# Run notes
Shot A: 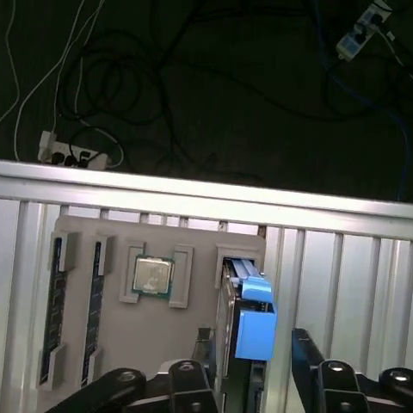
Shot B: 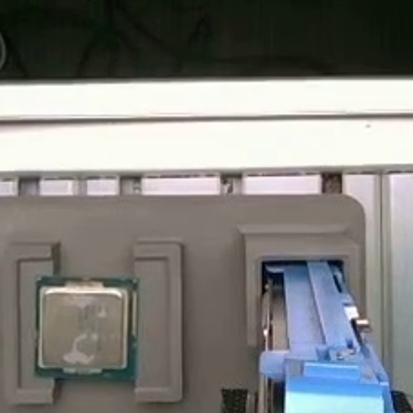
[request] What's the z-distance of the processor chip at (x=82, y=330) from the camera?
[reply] 26.4 centimeters.
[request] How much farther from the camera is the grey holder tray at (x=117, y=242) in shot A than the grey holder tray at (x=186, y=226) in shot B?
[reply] 5.1 centimeters.
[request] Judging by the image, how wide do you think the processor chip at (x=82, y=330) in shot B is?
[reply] 3.6 centimeters.
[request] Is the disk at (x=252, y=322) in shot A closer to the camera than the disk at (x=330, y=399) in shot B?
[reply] No.
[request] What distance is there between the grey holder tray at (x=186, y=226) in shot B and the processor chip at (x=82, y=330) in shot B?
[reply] 5.4 centimeters.
